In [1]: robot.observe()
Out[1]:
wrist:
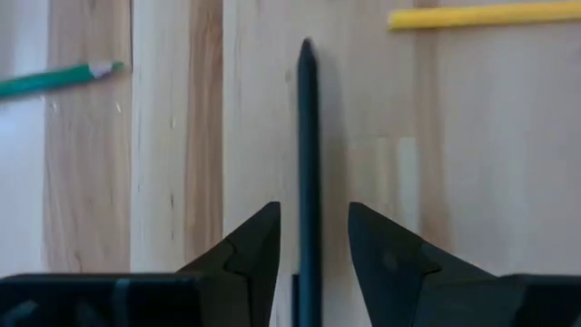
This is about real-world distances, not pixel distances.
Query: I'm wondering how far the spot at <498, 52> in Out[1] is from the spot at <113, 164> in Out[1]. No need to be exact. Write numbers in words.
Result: Nineteen centimetres.
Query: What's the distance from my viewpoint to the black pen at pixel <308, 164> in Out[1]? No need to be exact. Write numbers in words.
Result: Thirteen centimetres.
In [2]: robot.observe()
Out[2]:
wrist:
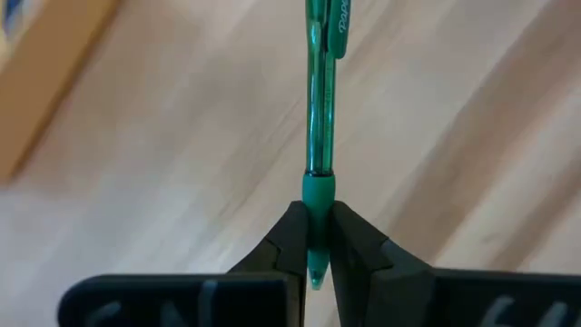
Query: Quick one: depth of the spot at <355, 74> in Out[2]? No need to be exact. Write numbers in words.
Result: Seventeen centimetres.
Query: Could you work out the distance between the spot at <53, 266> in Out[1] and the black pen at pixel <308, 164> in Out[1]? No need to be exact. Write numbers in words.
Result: Thirteen centimetres.
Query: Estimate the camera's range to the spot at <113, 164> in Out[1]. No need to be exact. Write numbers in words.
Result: Fourteen centimetres.
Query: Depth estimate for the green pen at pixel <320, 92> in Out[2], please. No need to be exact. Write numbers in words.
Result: Nine centimetres.
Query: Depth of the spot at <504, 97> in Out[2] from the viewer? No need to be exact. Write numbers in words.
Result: Seventeen centimetres.
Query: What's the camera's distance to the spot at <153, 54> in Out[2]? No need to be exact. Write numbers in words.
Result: Seventeen centimetres.
